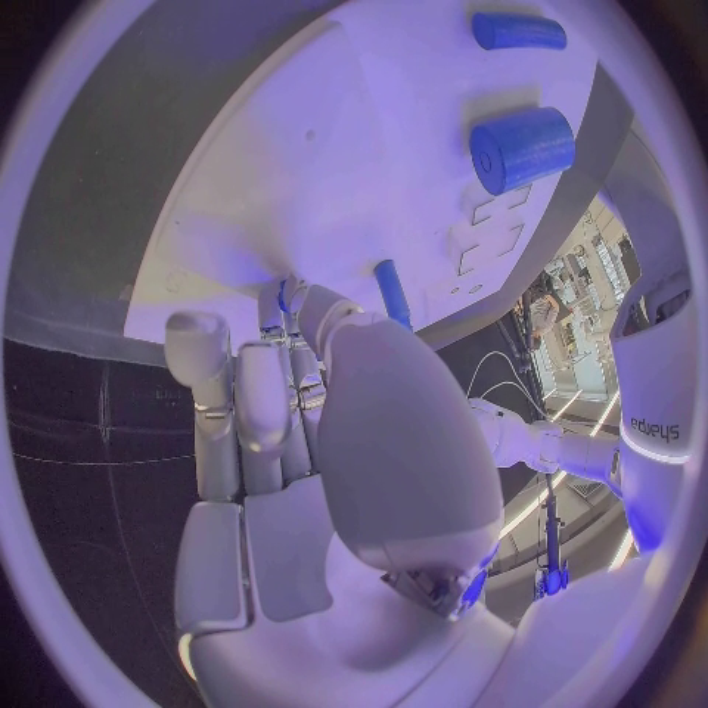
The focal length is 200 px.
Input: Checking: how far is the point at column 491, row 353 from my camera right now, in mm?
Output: Depth: 685 mm.
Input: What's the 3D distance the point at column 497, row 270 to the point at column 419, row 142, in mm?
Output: That's roughly 237 mm.
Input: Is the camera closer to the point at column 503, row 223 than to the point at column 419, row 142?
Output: No.
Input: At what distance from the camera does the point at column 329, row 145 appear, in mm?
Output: It's roughly 70 mm from the lens.
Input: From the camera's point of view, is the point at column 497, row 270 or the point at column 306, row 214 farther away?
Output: The point at column 497, row 270, by depth.
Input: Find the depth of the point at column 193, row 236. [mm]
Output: Somewhere near 82 mm.
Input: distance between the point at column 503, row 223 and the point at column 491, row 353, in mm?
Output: 736 mm or so.
